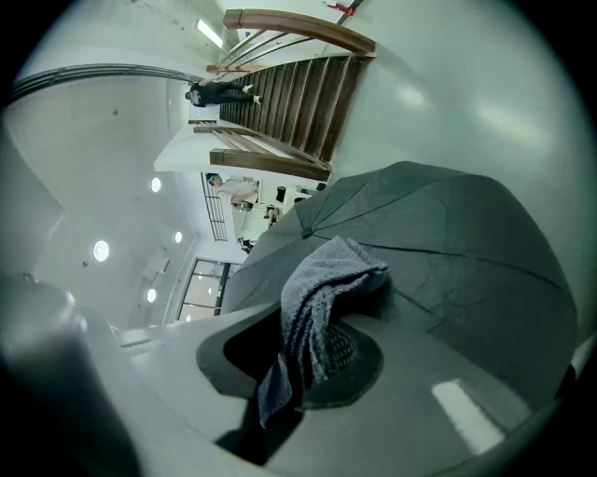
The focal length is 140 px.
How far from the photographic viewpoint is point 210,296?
19.687 feet

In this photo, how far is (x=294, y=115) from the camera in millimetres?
1497

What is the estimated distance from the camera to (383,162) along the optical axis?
705 mm

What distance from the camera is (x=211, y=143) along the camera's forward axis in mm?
1837

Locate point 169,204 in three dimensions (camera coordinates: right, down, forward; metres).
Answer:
(-5.613, -1.447, 4.961)

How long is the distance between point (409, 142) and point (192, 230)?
903.0cm

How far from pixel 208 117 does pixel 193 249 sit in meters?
6.452

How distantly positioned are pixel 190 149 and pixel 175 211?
5711 mm

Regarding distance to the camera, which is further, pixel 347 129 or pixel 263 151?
pixel 263 151

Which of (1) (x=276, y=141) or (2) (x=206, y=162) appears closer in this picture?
(2) (x=206, y=162)

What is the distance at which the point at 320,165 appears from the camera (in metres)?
1.435

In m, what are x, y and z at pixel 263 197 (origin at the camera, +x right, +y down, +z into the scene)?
(-0.429, -0.527, 1.799)

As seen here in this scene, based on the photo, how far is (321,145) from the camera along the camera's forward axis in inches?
52.83

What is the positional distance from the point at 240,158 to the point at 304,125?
0.900 metres

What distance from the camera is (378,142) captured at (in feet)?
2.414

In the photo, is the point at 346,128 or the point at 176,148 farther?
the point at 176,148

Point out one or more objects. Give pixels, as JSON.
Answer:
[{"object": "cloth", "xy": [321, 289]}, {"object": "canopy", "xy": [456, 243]}]

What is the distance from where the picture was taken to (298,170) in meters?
1.393
